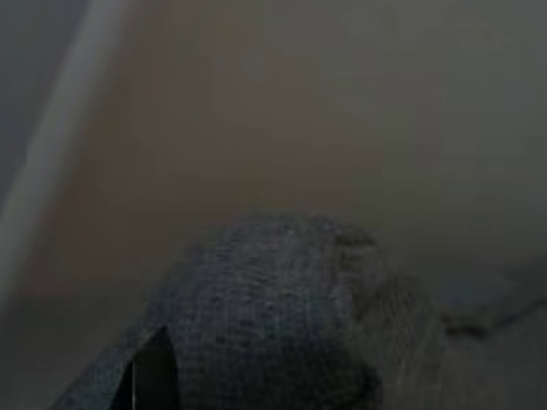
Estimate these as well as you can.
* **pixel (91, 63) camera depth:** 30.0cm
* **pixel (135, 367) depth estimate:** 8.9cm
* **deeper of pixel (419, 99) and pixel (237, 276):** Pixel (419, 99)
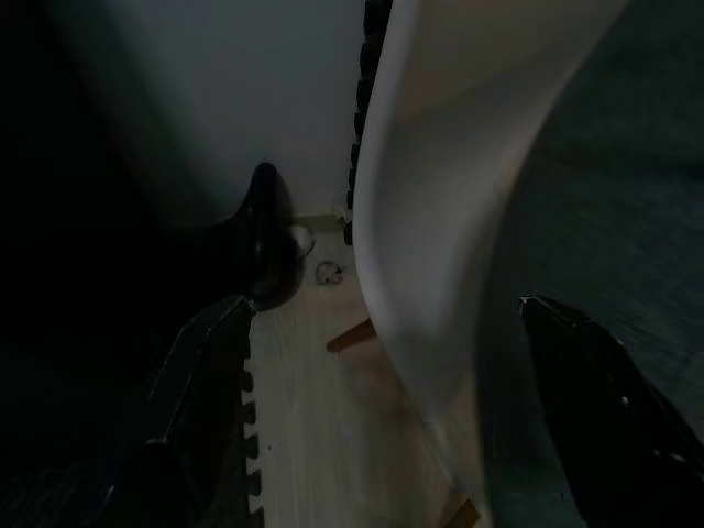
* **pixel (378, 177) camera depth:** 39.2cm
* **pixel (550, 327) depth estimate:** 9.7cm
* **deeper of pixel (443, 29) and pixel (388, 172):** Pixel (388, 172)
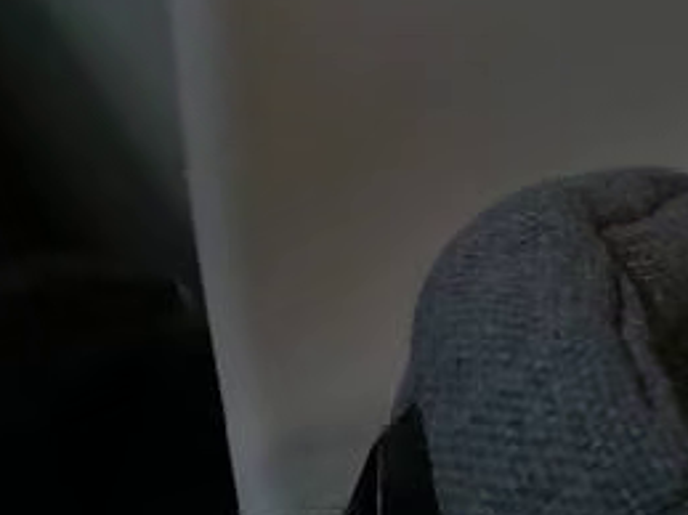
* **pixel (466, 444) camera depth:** 7.4cm
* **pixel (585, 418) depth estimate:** 6.7cm
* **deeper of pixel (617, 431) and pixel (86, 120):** Pixel (86, 120)
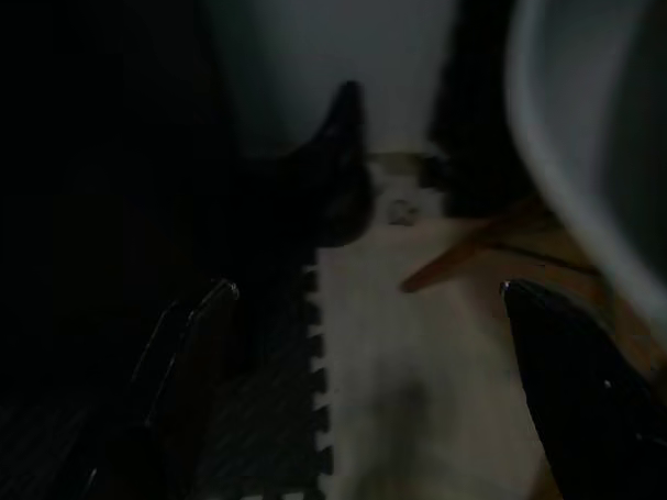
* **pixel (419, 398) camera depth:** 69.8cm
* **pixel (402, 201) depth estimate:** 91.4cm
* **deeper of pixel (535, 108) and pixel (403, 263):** Pixel (403, 263)
